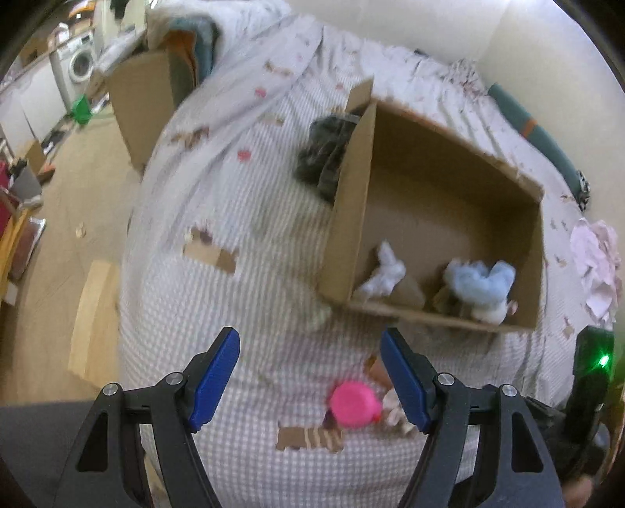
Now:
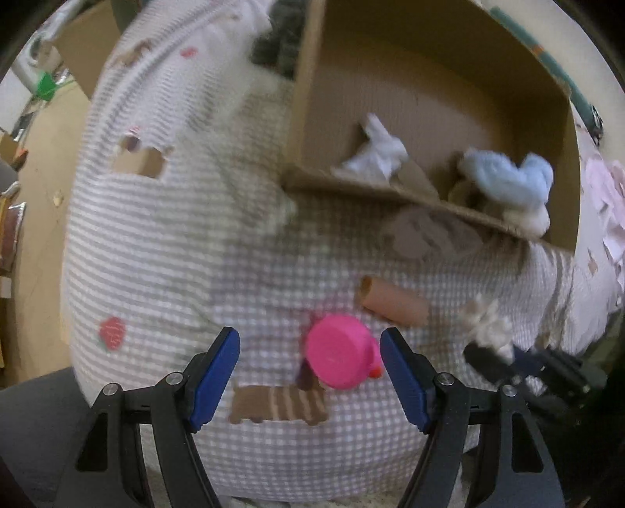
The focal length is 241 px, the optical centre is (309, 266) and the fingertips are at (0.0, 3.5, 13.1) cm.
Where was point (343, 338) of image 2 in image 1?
[356, 395]
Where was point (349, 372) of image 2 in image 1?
[359, 416]
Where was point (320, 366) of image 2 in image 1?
[339, 411]
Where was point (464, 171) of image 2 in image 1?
[446, 280]
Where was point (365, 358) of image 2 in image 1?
[370, 407]
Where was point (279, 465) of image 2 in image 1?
[307, 482]
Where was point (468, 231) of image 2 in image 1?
[441, 328]
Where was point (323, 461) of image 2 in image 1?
[339, 479]
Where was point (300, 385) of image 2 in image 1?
[325, 426]
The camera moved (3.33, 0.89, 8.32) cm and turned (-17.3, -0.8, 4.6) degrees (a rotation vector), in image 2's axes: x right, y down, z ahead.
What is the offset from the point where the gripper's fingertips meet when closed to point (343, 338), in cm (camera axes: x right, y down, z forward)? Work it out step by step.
Same point in image 1: (356, 395)
Lens distortion: too large to triangulate
Depth ≈ 13.1 cm
Right of the camera ≈ 1.9 cm
Down from the camera ≈ 4.1 cm
From the fingertips = (right, down, depth) - fingertips = (1.9, 4.1, 13.1) - (0.0, 3.5, 13.1) = (1.9, 0.6, 0.0) cm
Between the fingers? yes
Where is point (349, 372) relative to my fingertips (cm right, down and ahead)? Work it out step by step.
Same point in image 1: (359, 416)
Lens distortion: too large to triangulate
Depth ≈ 12.8 cm
Right of the camera ≈ 2.3 cm
Down from the camera ≈ 6.1 cm
From the fingertips = (right, down, depth) - fingertips = (2.3, 6.1, 12.8) - (0.0, 3.5, 13.1) = (2.3, 2.6, -0.3) cm
Between the fingers? no
